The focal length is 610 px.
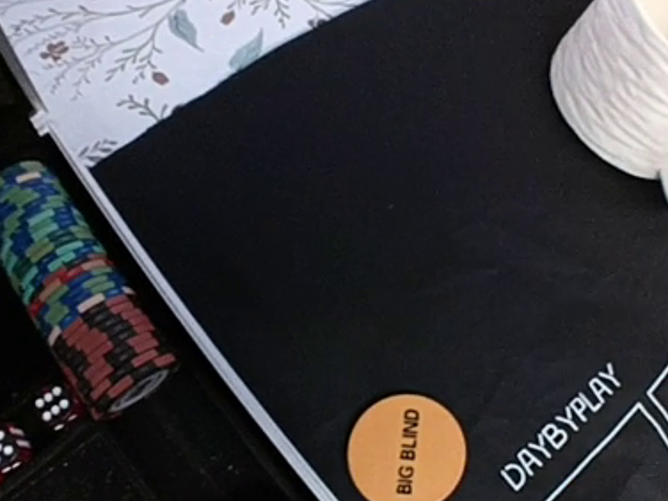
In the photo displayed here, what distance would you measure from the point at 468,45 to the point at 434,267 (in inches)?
5.20

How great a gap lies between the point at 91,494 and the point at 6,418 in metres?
0.046

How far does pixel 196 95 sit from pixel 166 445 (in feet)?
0.544

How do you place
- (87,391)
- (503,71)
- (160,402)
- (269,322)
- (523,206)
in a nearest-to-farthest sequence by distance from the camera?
(87,391)
(160,402)
(269,322)
(523,206)
(503,71)

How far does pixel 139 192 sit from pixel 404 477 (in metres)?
0.168

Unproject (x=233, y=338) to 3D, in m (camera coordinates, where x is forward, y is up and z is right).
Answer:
(0.244, -0.036, -0.041)

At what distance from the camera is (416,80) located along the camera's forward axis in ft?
0.982

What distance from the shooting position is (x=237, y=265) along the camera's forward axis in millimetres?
255

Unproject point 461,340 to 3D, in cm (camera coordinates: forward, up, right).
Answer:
(25.2, -3.8, 5.4)

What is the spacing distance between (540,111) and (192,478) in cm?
24.4

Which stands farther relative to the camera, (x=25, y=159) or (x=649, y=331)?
(x=649, y=331)

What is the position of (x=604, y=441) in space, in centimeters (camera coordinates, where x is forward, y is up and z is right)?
(24.1, -8.3, 12.1)

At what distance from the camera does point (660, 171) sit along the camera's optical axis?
0.916 feet

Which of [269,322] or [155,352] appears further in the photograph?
[269,322]

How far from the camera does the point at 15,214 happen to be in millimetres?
211

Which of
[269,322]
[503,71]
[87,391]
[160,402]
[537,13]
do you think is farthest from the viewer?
[537,13]

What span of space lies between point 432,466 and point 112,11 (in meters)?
0.282

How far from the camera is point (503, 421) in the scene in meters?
0.241

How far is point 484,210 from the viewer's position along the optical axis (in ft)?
0.904

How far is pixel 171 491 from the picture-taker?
21.4 cm

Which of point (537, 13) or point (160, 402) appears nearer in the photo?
point (160, 402)

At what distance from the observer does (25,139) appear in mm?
230

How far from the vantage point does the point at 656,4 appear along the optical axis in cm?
25.4
